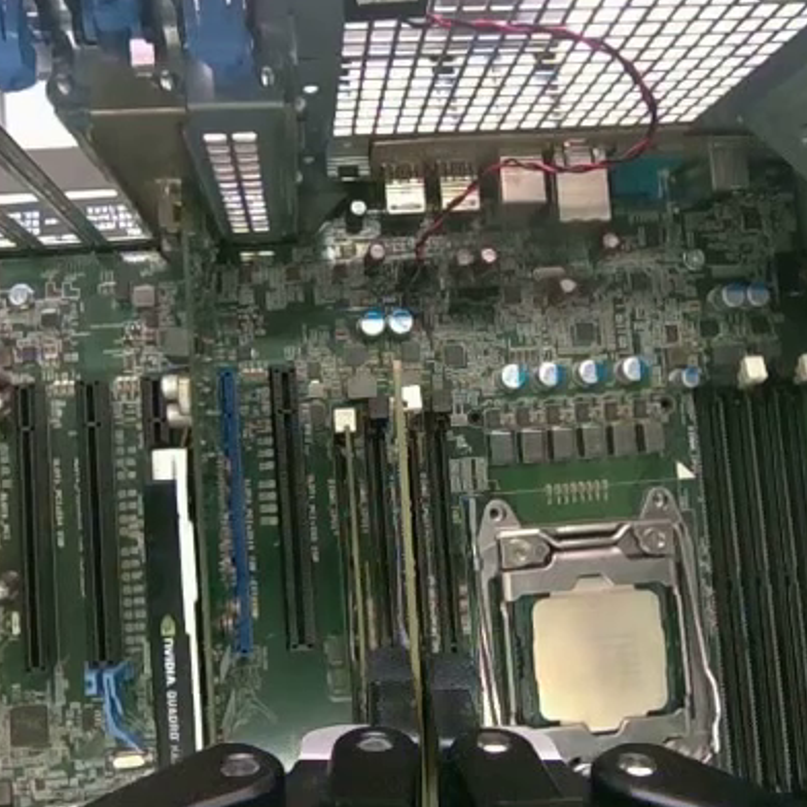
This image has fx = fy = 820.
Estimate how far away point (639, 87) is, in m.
0.213
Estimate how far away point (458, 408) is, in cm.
27.4
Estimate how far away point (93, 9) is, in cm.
15.4
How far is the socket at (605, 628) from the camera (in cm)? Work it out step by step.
Real size ≈ 7.4 cm
Edge pixels: (480, 637), (702, 622)
Apparent size = √((702 − 480)² + (637 − 622)²) = 223 px
Distance from the camera = focal length × real size / apparent size = 820 × 7.4 / 223 = 27.2 cm
